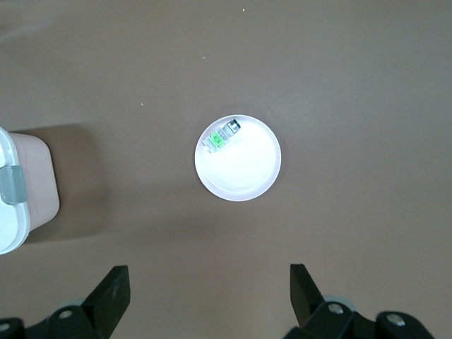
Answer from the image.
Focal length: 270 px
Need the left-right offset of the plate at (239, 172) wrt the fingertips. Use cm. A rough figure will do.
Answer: 4 centimetres right, approximately.
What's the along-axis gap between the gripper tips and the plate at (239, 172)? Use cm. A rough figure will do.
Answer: About 44 centimetres along the axis.
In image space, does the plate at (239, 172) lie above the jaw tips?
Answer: Yes.
